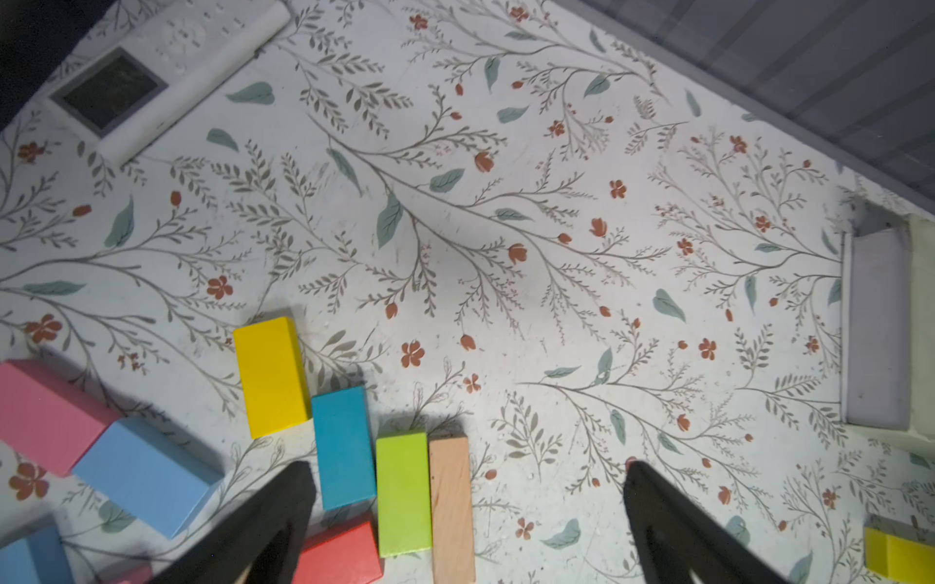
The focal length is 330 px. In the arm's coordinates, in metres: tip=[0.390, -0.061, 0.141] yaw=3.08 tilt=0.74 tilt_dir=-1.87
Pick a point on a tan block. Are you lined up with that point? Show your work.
Tan block: pixel (450, 508)
Where the gripper would land if it went straight down: (427, 421)
Gap right in the picture ≈ 0.014 m
Gap up in the picture ≈ -0.045 m
Picture right, in the arm's axes = (cos(yaw), sin(yaw)) = (cos(3.08), sin(3.08)) = (-0.998, 0.062)
Picture up, in the arm's axes = (-sin(yaw), cos(yaw)) = (-0.062, -0.998)
Move = gap right × picture right + gap up × picture up = 0.014 × (-0.998, 0.062) + (-0.045) × (-0.062, -0.998) = (-0.011, 0.046) m
New position = tip + move = (0.390, -0.061) + (-0.011, 0.046) = (0.379, -0.015) m
Distance to move = √((-0.011)² + 0.046²) = 0.047 m
Lined up (within 0.02 m)? 0.047 ≥ 0.02, so no
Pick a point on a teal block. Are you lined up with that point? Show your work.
Teal block: pixel (344, 447)
Where the gripper would land if it went straight down: (427, 421)
Gap right in the picture ≈ -0.049 m
Gap up in the picture ≈ -0.011 m
Picture right, in the arm's axes = (cos(yaw), sin(yaw)) = (cos(3.08), sin(3.08)) = (-0.998, 0.062)
Picture up, in the arm's axes = (-sin(yaw), cos(yaw)) = (-0.062, -0.998)
Move = gap right × picture right + gap up × picture up = -0.049 × (-0.998, 0.062) + (-0.011) × (-0.062, -0.998) = (0.050, 0.008) m
New position = tip + move = (0.390, -0.061) + (0.050, 0.008) = (0.440, -0.053) m
Distance to move = √(0.050² + 0.008²) = 0.051 m
Lined up (within 0.02 m)? 0.051 ≥ 0.02, so no
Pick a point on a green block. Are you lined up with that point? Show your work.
Green block: pixel (402, 492)
Where the gripper would land if it went straight down: (427, 421)
Gap right in the picture ≈ -0.014 m
Gap up in the picture ≈ -0.035 m
Picture right, in the arm's axes = (cos(yaw), sin(yaw)) = (cos(3.08), sin(3.08)) = (-0.998, 0.062)
Picture up, in the arm's axes = (-sin(yaw), cos(yaw)) = (-0.062, -0.998)
Move = gap right × picture right + gap up × picture up = -0.014 × (-0.998, 0.062) + (-0.035) × (-0.062, -0.998) = (0.016, 0.034) m
New position = tip + move = (0.390, -0.061) + (0.016, 0.034) = (0.406, -0.027) m
Distance to move = √(0.016² + 0.034²) = 0.038 m
Lined up (within 0.02 m)? 0.038 ≥ 0.02, so no
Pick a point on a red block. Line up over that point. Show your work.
Red block: pixel (339, 553)
Where the gripper would land if it went straight down: (427, 421)
Gap right in the picture ≈ -0.047 m
Gap up in the picture ≈ -0.062 m
Picture right, in the arm's axes = (cos(yaw), sin(yaw)) = (cos(3.08), sin(3.08)) = (-0.998, 0.062)
Picture up, in the arm's axes = (-sin(yaw), cos(yaw)) = (-0.062, -0.998)
Move = gap right × picture right + gap up × picture up = -0.047 × (-0.998, 0.062) + (-0.062) × (-0.062, -0.998) = (0.051, 0.059) m
New position = tip + move = (0.390, -0.061) + (0.051, 0.059) = (0.441, -0.002) m
Distance to move = √(0.051² + 0.059²) = 0.078 m
Lined up before the move (within 0.02 m)? 0.078 ≥ 0.02, so no
